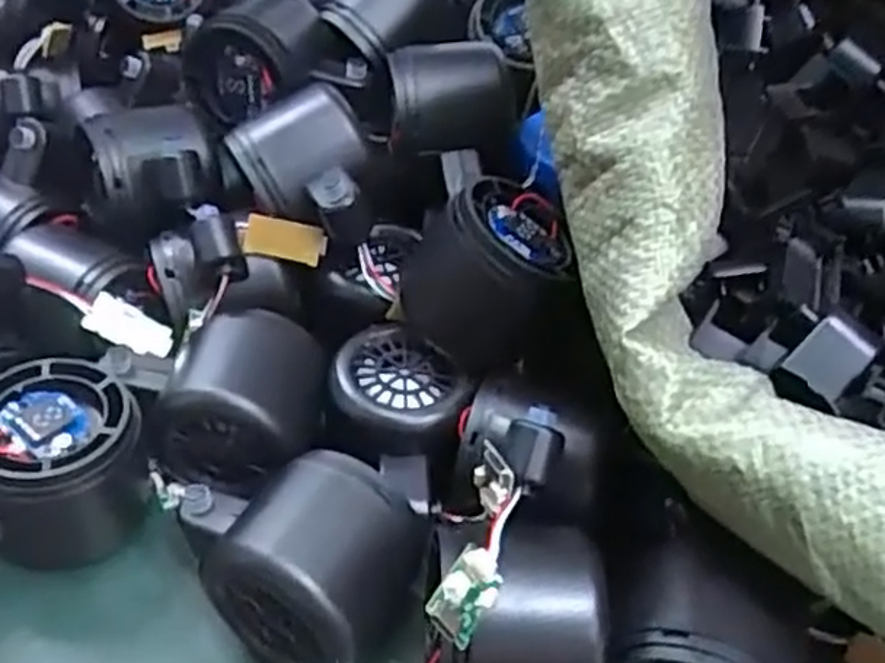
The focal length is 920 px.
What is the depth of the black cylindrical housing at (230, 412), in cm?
35.0
